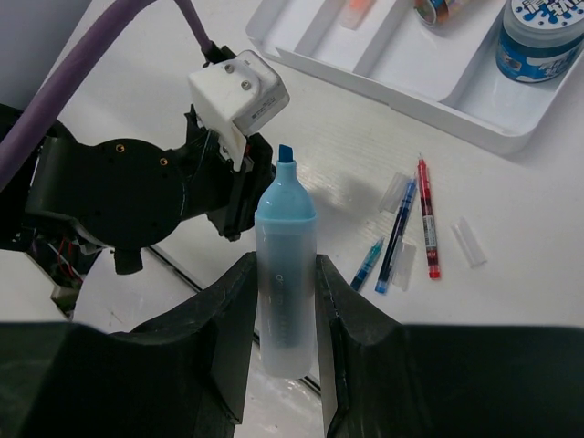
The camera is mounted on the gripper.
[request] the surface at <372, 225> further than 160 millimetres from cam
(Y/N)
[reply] Y
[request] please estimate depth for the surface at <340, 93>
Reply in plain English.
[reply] Roughly 405 millimetres from the viewpoint.
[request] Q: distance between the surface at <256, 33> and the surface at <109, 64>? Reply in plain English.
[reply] Just about 285 millimetres.
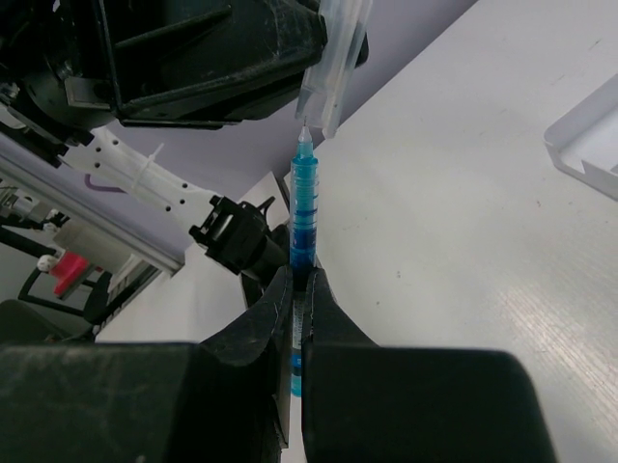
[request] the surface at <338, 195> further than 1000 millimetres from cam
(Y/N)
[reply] N
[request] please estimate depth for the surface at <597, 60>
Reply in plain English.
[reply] Roughly 427 millimetres from the viewpoint.
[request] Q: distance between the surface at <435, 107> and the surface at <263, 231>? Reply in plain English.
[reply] Just about 321 millimetres.
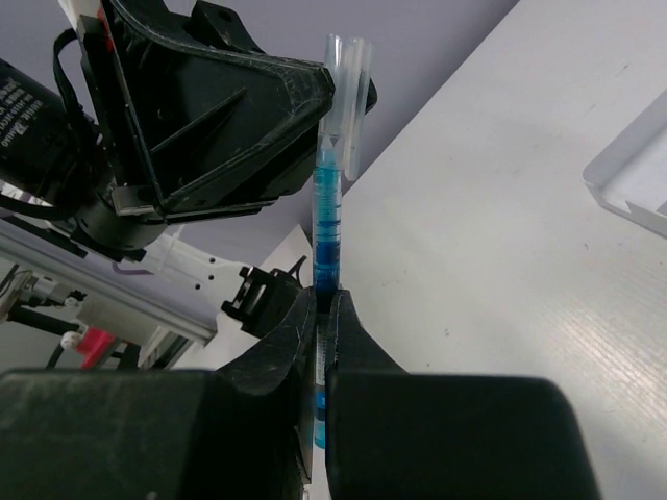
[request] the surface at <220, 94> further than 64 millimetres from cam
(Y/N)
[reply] Y
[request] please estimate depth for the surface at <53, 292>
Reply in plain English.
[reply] Roughly 889 millimetres from the viewpoint.
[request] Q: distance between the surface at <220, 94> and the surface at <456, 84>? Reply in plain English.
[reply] Just about 628 millimetres.
